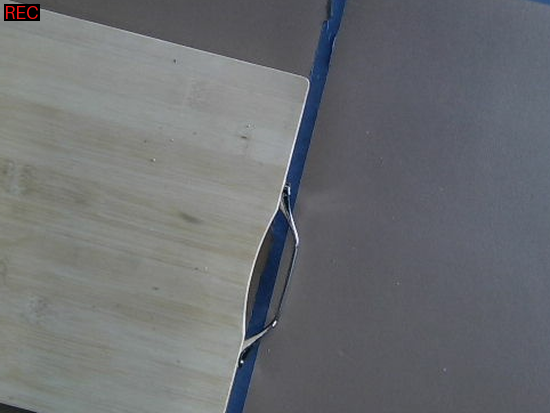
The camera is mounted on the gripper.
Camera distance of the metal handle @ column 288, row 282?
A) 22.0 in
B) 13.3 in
B) 13.3 in
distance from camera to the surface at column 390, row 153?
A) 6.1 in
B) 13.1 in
B) 13.1 in
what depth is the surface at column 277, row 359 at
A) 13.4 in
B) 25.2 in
A) 13.4 in
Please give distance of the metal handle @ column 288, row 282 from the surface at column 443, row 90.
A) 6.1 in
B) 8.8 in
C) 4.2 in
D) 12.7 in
A) 6.1 in
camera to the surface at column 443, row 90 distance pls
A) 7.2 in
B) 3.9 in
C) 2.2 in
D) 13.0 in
D) 13.0 in
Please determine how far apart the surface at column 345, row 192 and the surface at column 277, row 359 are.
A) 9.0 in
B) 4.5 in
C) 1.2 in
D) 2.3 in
B) 4.5 in
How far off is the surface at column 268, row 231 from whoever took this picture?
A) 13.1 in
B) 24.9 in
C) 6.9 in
A) 13.1 in
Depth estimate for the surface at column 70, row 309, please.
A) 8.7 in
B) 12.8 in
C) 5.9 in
B) 12.8 in
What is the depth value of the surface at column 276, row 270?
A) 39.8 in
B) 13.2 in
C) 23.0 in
B) 13.2 in
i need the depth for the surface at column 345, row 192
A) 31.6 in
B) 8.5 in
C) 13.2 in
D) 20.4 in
C) 13.2 in
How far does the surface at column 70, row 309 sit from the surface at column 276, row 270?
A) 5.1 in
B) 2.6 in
A) 5.1 in
